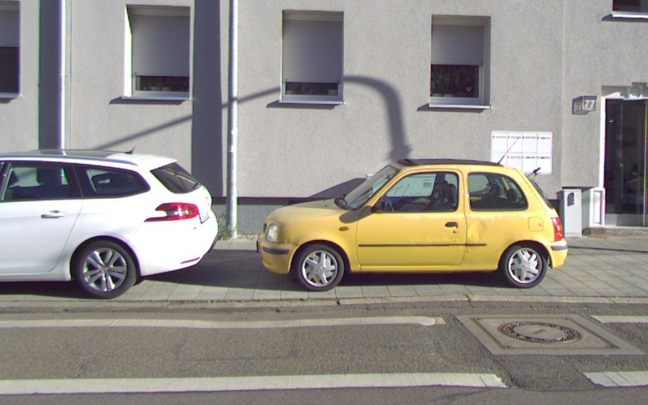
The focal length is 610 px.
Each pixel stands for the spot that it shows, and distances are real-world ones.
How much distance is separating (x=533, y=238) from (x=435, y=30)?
189 inches

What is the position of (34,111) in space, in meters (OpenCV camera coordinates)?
(-4.65, -1.42, 9.89)

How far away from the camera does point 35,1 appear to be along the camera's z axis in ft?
31.9

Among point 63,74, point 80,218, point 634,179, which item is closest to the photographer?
point 80,218

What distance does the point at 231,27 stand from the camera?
31.6 feet

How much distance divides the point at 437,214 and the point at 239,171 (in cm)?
430

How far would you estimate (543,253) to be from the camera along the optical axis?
6874 millimetres

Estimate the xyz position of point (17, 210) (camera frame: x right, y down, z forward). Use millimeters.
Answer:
(-3154, 74, 6418)

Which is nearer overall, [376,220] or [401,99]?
[376,220]

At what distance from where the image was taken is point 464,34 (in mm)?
10344

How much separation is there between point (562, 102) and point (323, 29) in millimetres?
4290

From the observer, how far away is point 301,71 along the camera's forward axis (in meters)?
10.3

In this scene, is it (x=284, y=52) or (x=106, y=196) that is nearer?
(x=106, y=196)

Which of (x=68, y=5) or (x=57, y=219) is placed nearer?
(x=57, y=219)

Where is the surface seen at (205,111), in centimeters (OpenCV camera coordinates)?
(-193, -145, 997)

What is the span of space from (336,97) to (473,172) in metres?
4.08

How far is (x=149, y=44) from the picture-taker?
10.2 m

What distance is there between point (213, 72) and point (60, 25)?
2469mm

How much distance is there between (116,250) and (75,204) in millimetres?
635

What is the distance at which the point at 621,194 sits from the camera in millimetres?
12890

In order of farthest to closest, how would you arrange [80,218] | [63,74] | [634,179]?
[634,179] > [63,74] > [80,218]

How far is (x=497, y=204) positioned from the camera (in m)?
7.36

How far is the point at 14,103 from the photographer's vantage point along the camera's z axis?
9.87 metres
